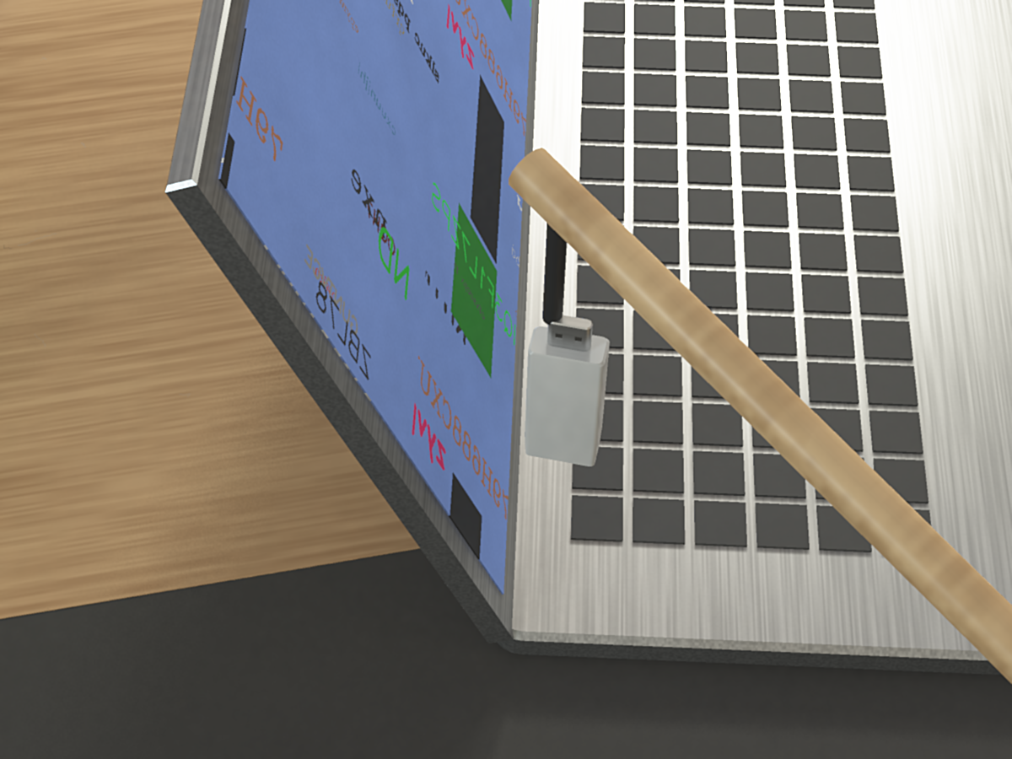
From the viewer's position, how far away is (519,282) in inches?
26.52

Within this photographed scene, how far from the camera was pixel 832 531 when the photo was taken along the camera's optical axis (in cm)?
62.1

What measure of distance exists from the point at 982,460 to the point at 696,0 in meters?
0.23

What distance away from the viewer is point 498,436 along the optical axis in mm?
620

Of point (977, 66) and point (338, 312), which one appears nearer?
point (338, 312)

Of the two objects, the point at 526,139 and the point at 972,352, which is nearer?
the point at 972,352

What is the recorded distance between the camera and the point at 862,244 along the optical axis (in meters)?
0.69

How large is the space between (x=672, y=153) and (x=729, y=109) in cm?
3.3

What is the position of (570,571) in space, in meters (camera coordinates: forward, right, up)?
(0.612, 0.020, -0.058)

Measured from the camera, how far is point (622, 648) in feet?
1.97

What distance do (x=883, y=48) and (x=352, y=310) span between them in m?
0.31

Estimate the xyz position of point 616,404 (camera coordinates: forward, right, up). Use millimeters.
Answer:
(650, 36, -8)

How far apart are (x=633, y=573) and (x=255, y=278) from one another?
0.616 ft

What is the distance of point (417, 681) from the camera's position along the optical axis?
0.60m

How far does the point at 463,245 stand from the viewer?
24.50 inches

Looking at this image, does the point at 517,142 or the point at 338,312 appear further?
the point at 517,142

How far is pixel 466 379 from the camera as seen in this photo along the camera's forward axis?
601 mm
